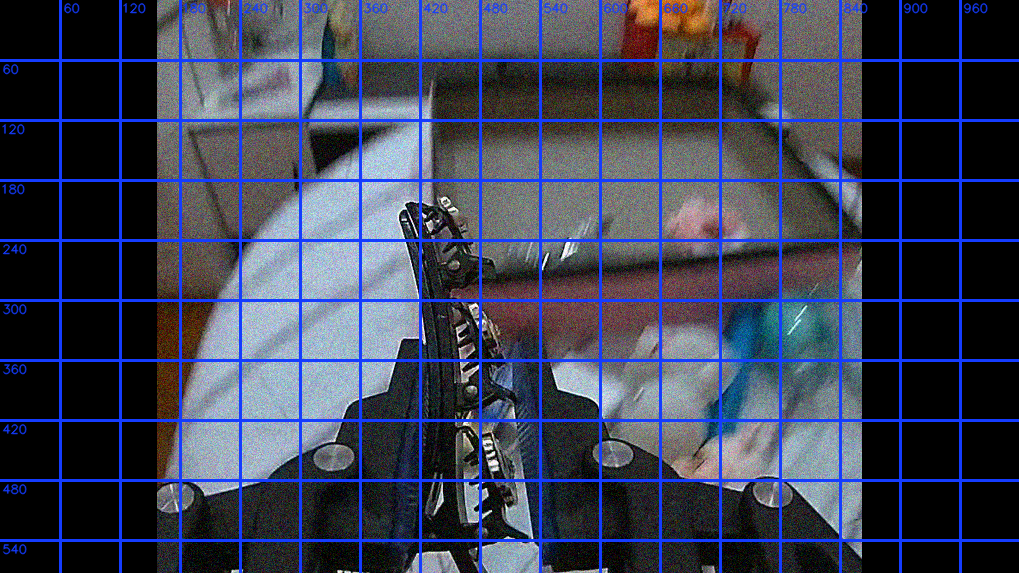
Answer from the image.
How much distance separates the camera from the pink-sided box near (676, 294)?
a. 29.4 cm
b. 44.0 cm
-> a
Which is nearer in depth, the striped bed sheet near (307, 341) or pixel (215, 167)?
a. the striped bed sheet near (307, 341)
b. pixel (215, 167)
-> a
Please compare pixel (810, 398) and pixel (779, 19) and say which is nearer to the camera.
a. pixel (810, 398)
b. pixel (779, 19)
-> a
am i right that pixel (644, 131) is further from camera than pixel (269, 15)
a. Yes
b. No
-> b
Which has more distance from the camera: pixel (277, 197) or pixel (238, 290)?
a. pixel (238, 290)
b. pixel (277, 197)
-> b
